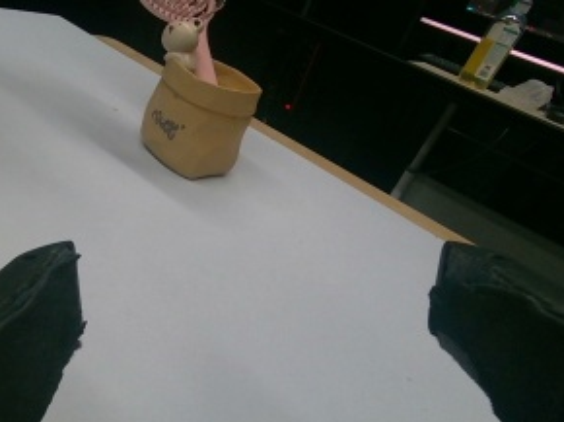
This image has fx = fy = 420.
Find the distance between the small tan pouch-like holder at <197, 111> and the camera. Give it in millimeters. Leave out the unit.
305
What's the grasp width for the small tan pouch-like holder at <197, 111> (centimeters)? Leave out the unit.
7.6
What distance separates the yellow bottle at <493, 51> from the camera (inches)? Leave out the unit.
43.2
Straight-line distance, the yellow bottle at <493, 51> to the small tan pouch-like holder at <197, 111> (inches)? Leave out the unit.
45.0
